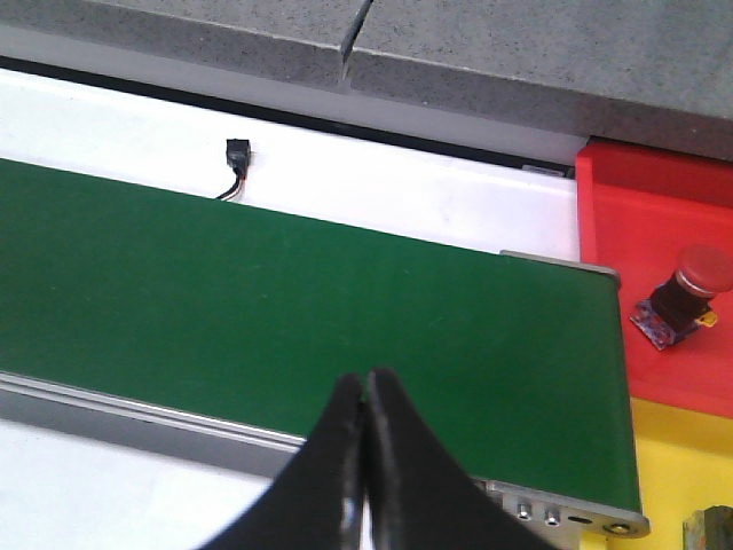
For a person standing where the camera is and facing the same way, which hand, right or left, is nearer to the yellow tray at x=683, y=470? right
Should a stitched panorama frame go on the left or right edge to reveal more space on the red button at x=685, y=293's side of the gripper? right
